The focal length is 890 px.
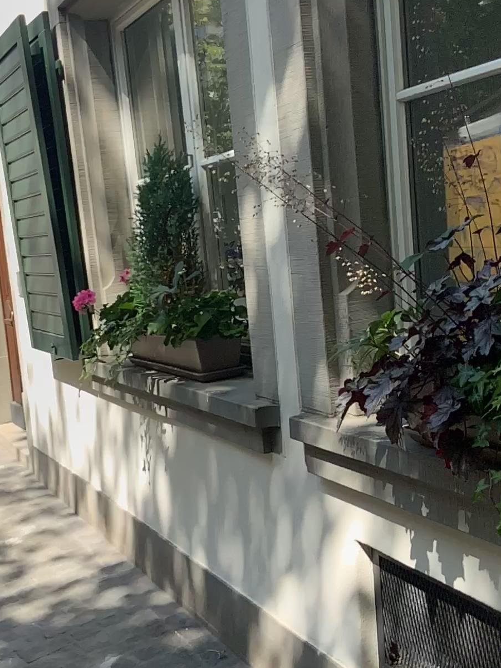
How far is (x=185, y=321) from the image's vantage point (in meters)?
3.05

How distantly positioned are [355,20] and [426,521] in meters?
1.17

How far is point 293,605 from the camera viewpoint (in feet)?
8.34

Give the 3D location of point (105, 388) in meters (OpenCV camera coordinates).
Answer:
(-0.60, 0.22, 3.67)

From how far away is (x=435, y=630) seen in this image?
2.01 m

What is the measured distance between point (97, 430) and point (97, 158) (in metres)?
1.24

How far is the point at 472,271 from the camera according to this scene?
1728 millimetres

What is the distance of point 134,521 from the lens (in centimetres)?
378

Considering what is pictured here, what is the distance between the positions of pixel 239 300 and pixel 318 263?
803mm

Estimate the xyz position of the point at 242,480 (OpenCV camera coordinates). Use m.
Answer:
(-0.02, 0.45, 2.77)

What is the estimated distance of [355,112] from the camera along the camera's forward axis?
7.07 feet

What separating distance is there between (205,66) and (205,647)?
1985 millimetres

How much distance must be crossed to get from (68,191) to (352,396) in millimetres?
2640

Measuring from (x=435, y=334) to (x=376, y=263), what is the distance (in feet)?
0.81

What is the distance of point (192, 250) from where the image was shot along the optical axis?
3232 mm

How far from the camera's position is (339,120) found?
215 cm

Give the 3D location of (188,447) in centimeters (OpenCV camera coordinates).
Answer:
(-22, 40, 318)

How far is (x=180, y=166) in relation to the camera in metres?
3.32
